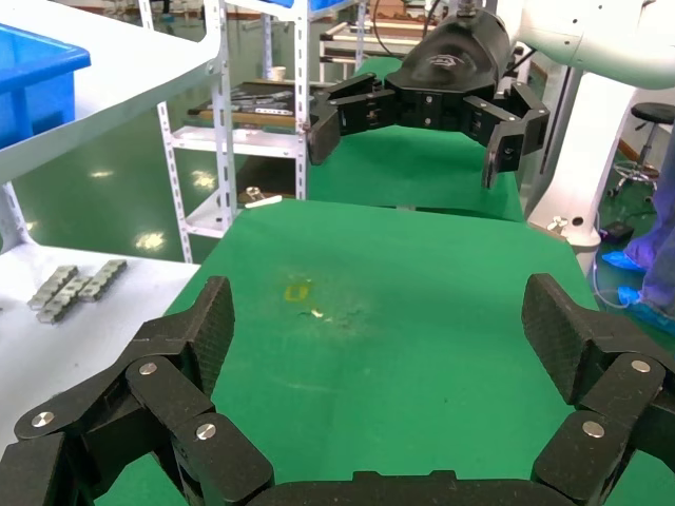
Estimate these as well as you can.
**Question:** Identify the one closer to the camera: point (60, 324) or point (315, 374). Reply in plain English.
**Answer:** Point (315, 374) is in front.

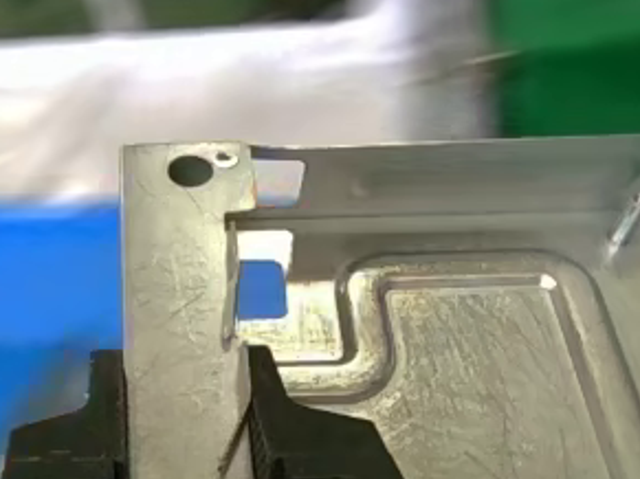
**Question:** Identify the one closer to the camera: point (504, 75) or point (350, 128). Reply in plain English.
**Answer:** Point (350, 128) is in front.

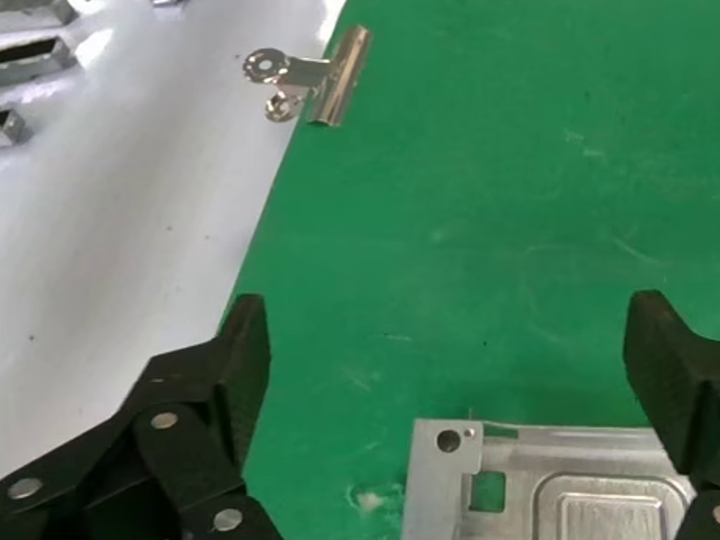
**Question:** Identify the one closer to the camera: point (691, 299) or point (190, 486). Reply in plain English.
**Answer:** Point (190, 486) is in front.

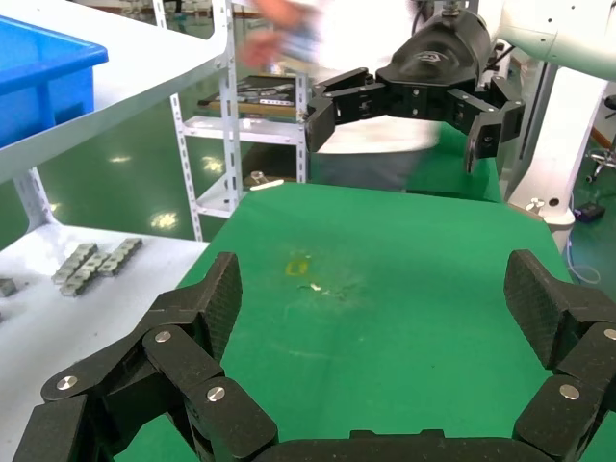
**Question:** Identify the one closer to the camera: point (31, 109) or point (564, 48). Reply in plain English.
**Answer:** Point (31, 109) is in front.

